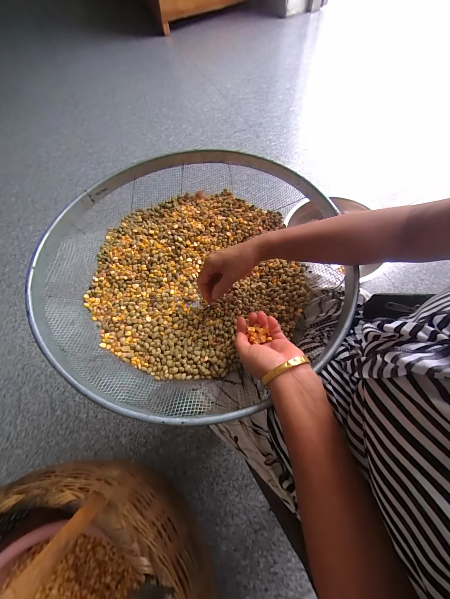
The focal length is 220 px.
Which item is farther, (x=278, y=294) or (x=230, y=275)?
(x=278, y=294)

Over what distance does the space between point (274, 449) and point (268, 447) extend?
0.048 feet

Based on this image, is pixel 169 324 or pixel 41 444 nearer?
pixel 169 324

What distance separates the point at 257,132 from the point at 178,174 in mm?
825

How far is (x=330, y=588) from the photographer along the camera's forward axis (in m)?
0.164

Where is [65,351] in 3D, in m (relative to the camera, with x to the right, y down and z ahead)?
(-0.225, 0.074, 0.314)

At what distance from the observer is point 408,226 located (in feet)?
0.928

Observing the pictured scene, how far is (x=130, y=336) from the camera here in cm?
37.4

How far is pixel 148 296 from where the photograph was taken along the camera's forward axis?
412mm

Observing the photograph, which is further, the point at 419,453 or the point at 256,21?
the point at 256,21

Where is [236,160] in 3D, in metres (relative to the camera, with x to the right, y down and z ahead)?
(0.023, -0.293, 0.466)

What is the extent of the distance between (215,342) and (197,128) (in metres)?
1.176

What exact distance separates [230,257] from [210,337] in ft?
0.458

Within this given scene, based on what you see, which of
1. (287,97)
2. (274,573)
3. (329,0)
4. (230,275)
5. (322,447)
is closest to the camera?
(322,447)

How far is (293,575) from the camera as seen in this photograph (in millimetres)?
530

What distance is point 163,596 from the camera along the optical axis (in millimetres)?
254

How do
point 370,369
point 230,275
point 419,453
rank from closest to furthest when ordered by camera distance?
point 419,453
point 370,369
point 230,275

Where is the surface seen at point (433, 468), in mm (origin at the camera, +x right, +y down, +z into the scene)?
(125, 101, 133)

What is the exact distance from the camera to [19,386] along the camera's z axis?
0.707 m

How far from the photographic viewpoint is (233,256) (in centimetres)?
33.8

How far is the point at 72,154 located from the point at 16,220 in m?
0.429

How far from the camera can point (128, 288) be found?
0.413 m

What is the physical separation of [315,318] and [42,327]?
41.4cm
